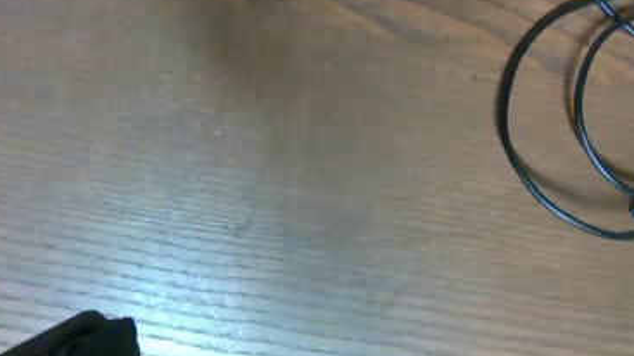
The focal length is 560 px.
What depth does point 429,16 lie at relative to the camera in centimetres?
28.6

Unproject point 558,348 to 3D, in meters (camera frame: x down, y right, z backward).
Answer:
(0.098, 0.139, -0.312)

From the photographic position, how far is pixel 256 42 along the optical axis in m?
0.278

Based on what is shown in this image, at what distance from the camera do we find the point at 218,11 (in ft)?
0.901

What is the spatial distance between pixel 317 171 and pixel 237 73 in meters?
0.062

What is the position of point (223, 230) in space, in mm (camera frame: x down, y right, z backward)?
(25, -44, -284)

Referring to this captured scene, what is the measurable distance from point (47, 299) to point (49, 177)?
56mm

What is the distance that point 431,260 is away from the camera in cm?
29.8

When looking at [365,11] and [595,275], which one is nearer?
[365,11]

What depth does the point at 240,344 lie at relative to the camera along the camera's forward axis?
290mm

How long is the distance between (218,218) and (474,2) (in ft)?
0.567

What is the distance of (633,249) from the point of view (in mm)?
312

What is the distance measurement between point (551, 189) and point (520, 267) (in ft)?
0.155

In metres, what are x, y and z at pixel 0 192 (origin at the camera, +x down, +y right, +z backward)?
(0.006, -0.139, -0.271)

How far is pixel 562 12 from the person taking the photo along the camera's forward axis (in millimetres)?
293

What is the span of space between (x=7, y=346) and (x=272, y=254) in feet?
0.402

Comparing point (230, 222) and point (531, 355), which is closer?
point (230, 222)

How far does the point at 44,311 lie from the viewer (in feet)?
0.912

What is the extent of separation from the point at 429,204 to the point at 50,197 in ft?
0.592

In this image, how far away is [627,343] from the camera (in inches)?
12.47
